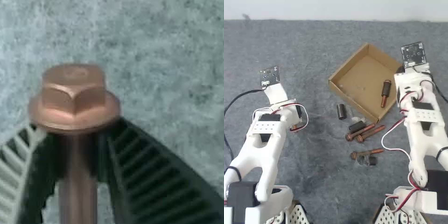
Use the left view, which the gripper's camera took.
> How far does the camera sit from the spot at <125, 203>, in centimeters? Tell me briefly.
The depth of the spot at <125, 203> is 10.0 cm.
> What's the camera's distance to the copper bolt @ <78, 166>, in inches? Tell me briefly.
Measured from the camera, the copper bolt @ <78, 166> is 4.7 in away.
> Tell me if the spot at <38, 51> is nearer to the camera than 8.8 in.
Yep
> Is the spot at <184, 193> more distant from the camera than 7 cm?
Yep
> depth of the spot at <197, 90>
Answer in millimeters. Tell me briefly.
Looking through the camera, the spot at <197, 90> is about 157 mm away.
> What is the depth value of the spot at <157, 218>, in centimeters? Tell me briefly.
The spot at <157, 218> sits 9.5 cm from the camera.
